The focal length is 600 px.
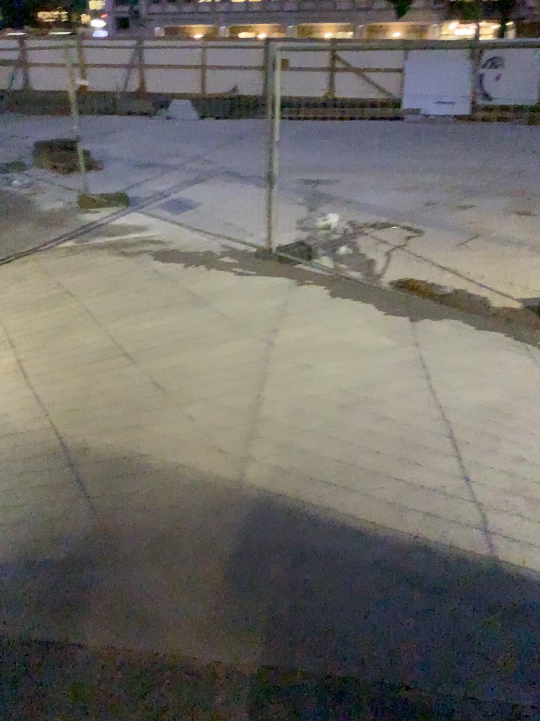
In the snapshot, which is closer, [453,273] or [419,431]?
[419,431]

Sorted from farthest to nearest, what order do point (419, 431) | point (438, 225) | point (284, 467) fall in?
point (438, 225), point (419, 431), point (284, 467)

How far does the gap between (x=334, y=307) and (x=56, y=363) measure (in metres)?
2.02

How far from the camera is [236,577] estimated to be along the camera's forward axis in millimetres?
1901

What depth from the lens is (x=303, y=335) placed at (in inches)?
155

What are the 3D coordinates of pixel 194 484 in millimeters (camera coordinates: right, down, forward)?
(-299, 526, 2383)

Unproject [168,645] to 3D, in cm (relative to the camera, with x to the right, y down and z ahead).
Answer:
(-28, 81, 165)

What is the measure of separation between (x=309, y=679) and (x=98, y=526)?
942 mm

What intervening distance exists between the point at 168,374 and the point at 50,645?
1865 millimetres

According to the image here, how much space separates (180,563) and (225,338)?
6.89ft

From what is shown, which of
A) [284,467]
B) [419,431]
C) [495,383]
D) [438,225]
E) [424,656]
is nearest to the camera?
[424,656]

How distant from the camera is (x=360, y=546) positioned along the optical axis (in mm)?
2045

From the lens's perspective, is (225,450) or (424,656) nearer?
(424,656)

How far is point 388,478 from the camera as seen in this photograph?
7.95 feet

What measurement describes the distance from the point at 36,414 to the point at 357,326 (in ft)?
7.02

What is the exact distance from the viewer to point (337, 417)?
114 inches

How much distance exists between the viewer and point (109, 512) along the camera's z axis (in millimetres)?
2211

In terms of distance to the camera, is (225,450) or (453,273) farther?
(453,273)

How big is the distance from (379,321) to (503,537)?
2.29m

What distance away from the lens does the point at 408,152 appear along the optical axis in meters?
4.42

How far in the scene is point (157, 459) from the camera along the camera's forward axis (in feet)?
8.40

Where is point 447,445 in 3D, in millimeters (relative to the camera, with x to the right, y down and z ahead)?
(796, 412, 2662)

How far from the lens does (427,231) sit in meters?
4.50
